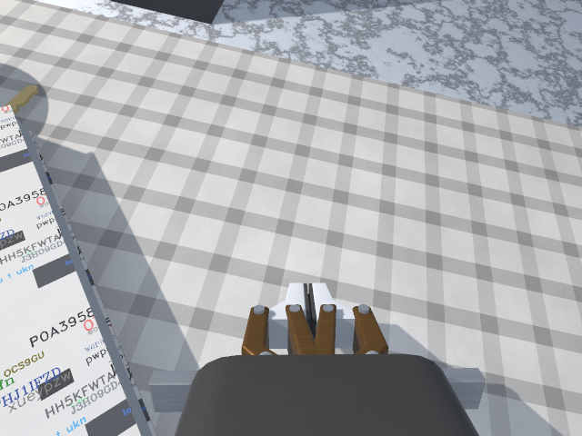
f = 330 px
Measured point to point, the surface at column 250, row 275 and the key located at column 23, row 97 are twenty centimetres apart.
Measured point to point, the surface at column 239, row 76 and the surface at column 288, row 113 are five centimetres apart.
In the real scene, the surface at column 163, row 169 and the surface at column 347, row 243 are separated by twelve centimetres, point to point.
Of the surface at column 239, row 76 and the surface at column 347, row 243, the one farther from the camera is the surface at column 239, row 76.
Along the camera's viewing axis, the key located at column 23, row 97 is twenty-two centimetres out.
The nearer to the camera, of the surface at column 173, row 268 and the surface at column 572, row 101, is the surface at column 173, row 268.
